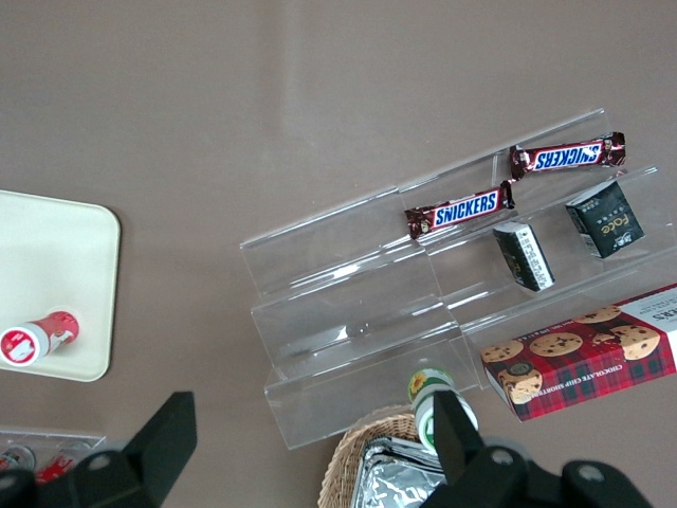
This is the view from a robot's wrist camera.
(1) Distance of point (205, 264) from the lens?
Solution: 0.580 meters
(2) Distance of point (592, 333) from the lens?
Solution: 0.414 meters
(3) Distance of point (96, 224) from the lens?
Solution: 0.572 meters
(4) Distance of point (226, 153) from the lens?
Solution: 0.560 meters
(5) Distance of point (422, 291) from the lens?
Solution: 0.503 meters
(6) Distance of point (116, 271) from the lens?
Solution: 0.580 meters
